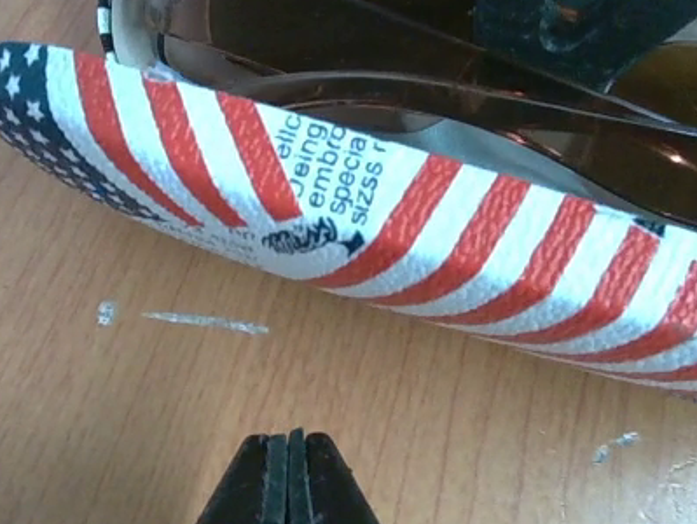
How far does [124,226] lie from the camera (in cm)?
13.5

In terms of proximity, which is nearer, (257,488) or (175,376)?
(257,488)

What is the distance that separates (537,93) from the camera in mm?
117

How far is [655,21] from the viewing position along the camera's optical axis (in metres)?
0.103

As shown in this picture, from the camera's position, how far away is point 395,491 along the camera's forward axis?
0.127m

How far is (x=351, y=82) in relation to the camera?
123mm

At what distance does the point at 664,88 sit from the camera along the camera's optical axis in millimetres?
119

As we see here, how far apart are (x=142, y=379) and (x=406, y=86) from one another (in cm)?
7.2

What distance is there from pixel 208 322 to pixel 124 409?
22 mm

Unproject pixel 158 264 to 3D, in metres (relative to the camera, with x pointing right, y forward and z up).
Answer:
(-0.038, 0.133, -0.001)

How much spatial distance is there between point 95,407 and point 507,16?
9.7cm

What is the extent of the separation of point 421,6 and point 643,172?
0.046 metres

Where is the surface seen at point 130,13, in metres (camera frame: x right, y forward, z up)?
(-0.041, 0.124, 0.047)

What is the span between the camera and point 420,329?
138 mm

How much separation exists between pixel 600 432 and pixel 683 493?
1.8 centimetres

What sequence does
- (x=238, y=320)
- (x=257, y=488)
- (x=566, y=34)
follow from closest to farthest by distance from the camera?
1. (x=257, y=488)
2. (x=566, y=34)
3. (x=238, y=320)

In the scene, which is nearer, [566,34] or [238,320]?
[566,34]

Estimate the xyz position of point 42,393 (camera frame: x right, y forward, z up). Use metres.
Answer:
(-0.056, 0.122, -0.024)

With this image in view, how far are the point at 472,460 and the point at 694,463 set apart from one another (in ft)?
0.141

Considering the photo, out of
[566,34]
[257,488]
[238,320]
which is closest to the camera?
[257,488]

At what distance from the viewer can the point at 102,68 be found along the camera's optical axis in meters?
0.074

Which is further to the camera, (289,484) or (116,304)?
(116,304)

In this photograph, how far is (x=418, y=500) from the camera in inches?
5.00
